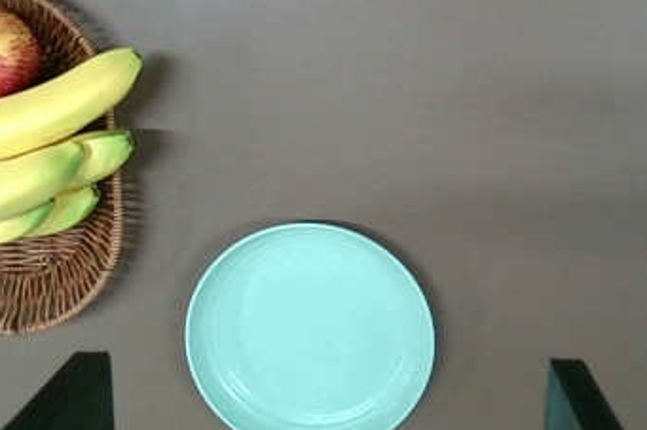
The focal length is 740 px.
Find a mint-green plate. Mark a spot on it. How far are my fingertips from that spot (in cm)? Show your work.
Where the fingertips would meet: pixel (331, 399), depth ≈ 16.4 cm
Mint-green plate: pixel (310, 330), depth ≈ 60.2 cm
Forward = object depth − fingertip depth = 60.2 − 16.4 = 43.8 cm
Right of the fingertips ≈ -4.5 cm
Down from the fingertips ≈ 10.9 cm
Distance = √(forward² + right² + down²) = √(43.8² + (-4.5)² + 10.9²) = 45.4 cm
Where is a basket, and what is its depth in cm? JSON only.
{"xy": [23, 285], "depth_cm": 59.5}
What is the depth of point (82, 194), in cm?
53.9
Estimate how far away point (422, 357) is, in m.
0.59
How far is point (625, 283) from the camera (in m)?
0.59
